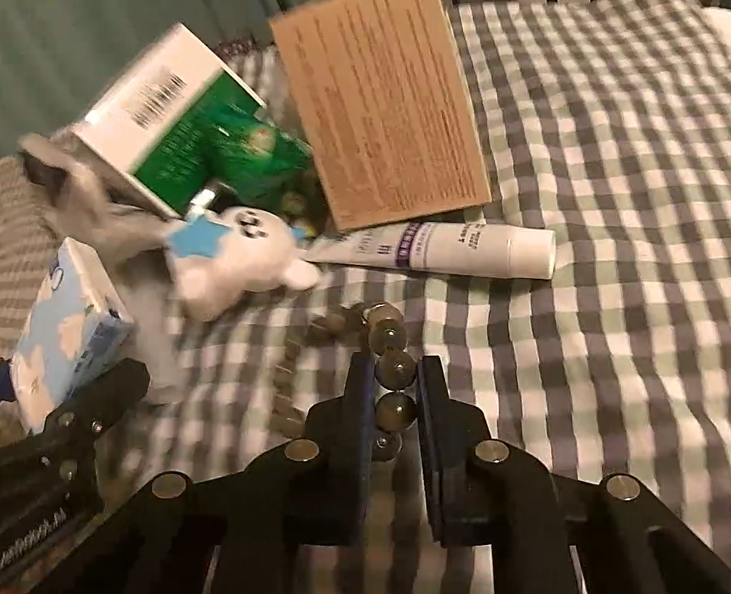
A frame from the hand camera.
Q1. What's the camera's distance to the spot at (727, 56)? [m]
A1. 0.171 m

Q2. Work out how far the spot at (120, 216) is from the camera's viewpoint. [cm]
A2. 17.1 cm

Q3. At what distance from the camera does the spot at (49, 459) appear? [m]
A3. 0.104 m

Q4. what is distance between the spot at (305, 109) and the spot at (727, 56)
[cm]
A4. 26.9 cm

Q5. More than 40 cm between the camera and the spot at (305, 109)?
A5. nope

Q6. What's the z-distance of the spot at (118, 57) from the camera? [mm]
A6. 1011 mm

